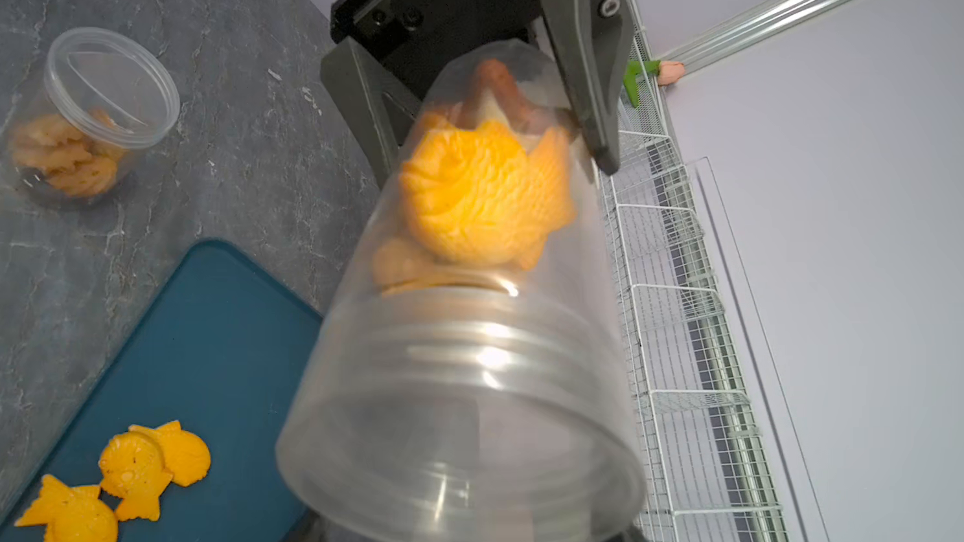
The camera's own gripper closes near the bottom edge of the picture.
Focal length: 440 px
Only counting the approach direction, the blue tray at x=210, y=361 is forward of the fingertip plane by 26 cm.
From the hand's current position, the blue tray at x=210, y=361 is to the left.
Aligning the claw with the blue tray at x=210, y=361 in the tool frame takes 22 cm to the left and 14 cm down.
